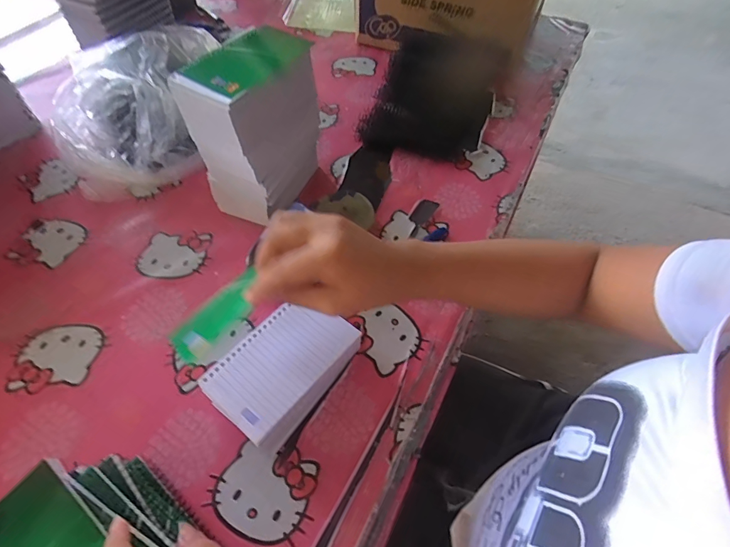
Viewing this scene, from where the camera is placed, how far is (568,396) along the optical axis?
1.709 ft

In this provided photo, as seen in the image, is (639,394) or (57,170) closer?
(639,394)

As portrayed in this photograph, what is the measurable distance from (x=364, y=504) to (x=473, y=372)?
0.261 metres

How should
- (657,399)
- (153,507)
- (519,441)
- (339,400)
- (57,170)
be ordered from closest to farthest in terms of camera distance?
(657,399) → (153,507) → (339,400) → (519,441) → (57,170)

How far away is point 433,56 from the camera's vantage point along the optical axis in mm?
717

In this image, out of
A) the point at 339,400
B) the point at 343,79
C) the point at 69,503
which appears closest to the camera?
the point at 69,503

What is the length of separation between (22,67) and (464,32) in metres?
0.794

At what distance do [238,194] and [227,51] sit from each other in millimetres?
153

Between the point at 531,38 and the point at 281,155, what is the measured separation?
1.934 ft

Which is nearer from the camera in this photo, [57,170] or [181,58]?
[181,58]

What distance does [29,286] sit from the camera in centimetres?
45.9

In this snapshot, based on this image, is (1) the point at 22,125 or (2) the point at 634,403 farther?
(1) the point at 22,125

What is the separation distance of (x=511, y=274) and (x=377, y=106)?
41.5cm

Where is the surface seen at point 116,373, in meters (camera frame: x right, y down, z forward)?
(-0.250, 0.101, 0.406)

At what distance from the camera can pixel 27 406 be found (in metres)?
0.384

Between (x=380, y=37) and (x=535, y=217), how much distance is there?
1.168 meters

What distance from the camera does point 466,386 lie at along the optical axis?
532 millimetres

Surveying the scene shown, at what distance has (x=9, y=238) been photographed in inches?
19.69

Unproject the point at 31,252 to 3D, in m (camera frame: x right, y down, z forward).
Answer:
(-0.403, -0.025, 0.487)

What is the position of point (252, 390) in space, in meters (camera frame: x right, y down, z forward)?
(-0.099, 0.103, 0.355)

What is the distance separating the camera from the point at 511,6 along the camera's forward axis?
0.693 metres

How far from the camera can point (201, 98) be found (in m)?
0.388

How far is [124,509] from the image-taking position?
280 mm
